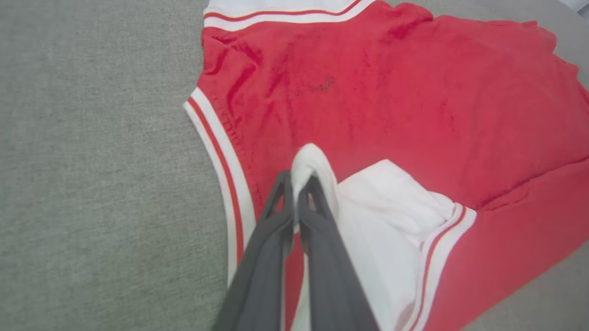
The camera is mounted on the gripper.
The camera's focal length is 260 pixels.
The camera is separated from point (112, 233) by 0.14m.
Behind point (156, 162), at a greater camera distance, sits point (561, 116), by 0.09m.
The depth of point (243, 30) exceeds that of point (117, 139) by 0.04m.
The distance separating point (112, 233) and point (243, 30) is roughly 0.16m.
